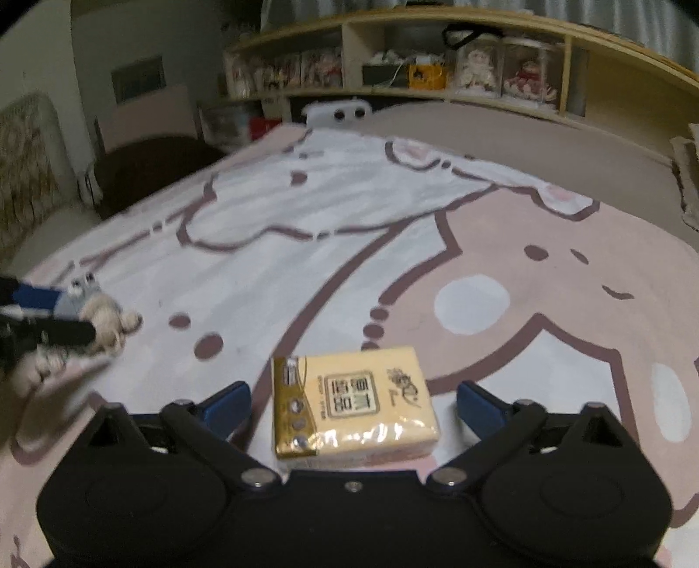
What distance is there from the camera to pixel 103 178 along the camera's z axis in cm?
81.3

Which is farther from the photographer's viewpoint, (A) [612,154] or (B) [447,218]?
(A) [612,154]

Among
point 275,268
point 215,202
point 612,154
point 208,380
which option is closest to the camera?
point 208,380

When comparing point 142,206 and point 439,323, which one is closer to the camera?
point 439,323

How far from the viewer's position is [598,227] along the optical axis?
0.277 meters

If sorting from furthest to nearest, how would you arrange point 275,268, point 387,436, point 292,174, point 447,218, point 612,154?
point 612,154, point 292,174, point 447,218, point 275,268, point 387,436

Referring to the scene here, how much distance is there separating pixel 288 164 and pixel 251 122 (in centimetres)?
121.2

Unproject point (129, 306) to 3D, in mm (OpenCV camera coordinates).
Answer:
(-187, 2, 221)

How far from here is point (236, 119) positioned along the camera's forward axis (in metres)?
1.346

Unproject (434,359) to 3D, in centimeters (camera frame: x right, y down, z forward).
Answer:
(4.4, 3.2, 18.3)

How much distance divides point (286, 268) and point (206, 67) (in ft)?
7.826

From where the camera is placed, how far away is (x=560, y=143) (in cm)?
52.9

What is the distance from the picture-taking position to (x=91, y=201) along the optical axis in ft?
3.545

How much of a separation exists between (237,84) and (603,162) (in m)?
1.494

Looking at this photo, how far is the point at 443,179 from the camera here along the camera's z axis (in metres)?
0.356

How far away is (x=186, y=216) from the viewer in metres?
0.316

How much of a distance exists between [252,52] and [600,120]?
145.7cm

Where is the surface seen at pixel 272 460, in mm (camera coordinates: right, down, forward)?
(-42, 76, 142)

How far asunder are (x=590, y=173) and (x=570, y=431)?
574 mm

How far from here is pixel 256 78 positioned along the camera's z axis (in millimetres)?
1212

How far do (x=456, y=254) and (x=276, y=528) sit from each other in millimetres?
242

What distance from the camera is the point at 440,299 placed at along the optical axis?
217 millimetres

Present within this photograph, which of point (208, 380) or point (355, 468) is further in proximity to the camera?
point (208, 380)
